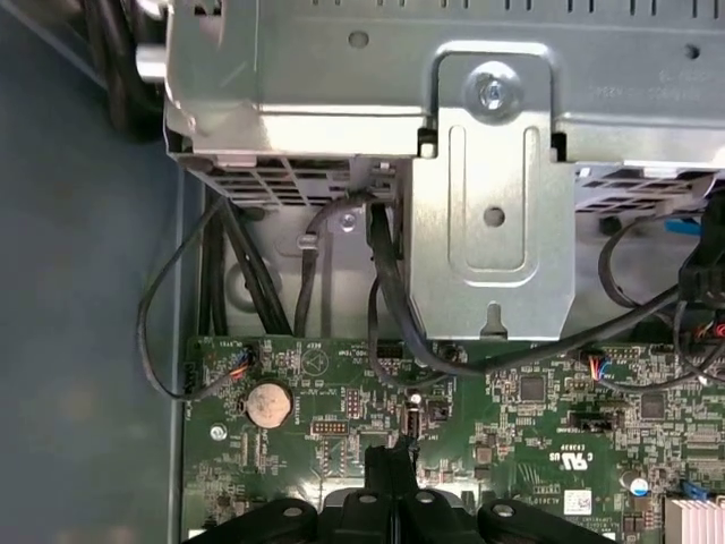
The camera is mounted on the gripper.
**Camera-to-spot at pixel [616, 416] range? Roughly is fine.**
21 centimeters

**Camera-to-coin battery at [267, 401] range? Roughly is fine.**
20 centimeters

**Camera-to-spot at pixel [65, 31] range? Roughly is fine.**
12 centimeters

**Camera-to-spot at pixel [640, 163] range? Roughly is fine.**
14 centimeters

**Camera-to-spot at pixel [151, 473] range? Roughly is fine.**
18 centimeters

**Camera-to-spot at pixel [195, 117] range? Roughly is fine.**
13 centimeters

**Nearer to camera: the spot at pixel [145, 239], or the spot at pixel [85, 209]?**
The spot at pixel [85, 209]

**Quick check: how far is the coin battery at [267, 401] from the spot at pixel [145, 239]? Roughly is fine.**
9 centimeters

